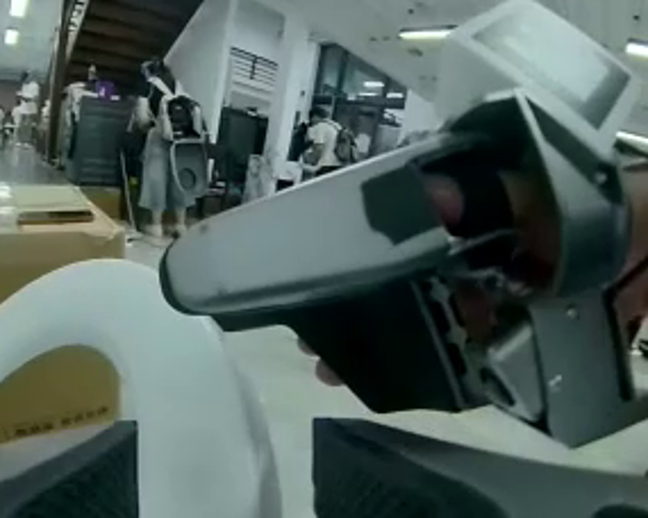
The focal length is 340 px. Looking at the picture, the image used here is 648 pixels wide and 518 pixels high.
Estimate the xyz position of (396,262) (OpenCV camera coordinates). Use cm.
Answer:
(2.2, 0.1, 10.8)

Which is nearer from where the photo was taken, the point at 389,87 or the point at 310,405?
the point at 310,405

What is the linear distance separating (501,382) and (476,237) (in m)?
0.058

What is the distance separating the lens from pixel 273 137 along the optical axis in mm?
4148

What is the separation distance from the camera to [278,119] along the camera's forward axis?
409.2cm

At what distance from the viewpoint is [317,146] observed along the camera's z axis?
13.894 feet

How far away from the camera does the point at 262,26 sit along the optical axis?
409.2 cm

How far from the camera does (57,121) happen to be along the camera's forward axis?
327.5 centimetres

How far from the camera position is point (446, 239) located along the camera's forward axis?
0.111 metres

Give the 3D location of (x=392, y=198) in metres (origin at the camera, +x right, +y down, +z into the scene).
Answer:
(0.022, -0.019, 0.110)

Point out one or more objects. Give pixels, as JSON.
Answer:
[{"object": "seat", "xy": [189, 462]}]

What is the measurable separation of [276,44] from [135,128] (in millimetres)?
2759

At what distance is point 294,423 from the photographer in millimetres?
1165

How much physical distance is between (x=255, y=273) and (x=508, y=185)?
3.92 inches

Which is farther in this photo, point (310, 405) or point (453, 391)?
point (310, 405)

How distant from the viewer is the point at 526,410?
0.419 ft

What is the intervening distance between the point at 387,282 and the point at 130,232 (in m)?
2.920
